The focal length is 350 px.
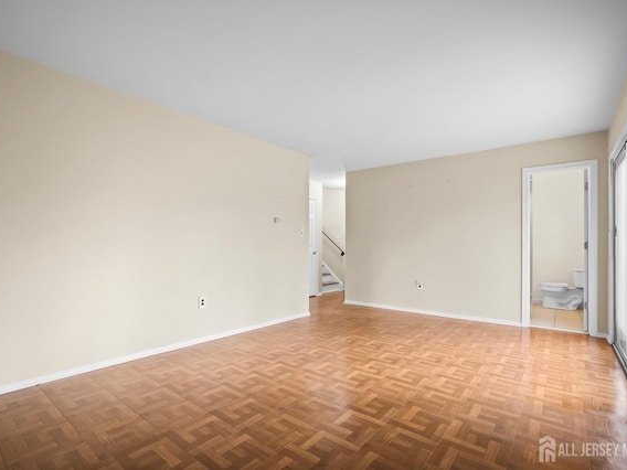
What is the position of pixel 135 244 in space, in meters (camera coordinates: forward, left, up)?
(3.31, 1.71, -0.09)

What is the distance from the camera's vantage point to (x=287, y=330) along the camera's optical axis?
177 inches

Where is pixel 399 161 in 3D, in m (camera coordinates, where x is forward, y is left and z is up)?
(5.81, -1.39, 1.20)

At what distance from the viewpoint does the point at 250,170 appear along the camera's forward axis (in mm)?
4565

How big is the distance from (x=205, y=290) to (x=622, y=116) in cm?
444

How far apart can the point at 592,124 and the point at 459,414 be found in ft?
12.2

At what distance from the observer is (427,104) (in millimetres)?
3482

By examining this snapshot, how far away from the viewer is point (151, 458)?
1775 millimetres

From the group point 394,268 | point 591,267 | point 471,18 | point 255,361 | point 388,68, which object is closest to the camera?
point 471,18

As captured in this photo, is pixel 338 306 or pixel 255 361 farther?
pixel 338 306

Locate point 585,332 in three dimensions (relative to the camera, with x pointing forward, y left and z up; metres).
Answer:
(4.45, -3.35, -1.21)

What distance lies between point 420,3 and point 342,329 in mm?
3576

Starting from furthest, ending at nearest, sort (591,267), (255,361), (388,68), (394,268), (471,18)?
1. (394,268)
2. (591,267)
3. (255,361)
4. (388,68)
5. (471,18)

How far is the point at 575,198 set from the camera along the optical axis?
21.3ft

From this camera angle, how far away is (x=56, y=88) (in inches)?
111

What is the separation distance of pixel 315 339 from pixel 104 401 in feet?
7.26

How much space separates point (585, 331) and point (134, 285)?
5243 millimetres

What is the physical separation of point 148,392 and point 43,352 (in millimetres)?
934

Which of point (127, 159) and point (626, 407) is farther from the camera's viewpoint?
point (127, 159)

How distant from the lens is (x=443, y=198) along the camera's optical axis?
5474mm

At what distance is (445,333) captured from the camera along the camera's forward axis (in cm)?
438

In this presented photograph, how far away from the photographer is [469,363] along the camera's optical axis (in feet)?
10.8
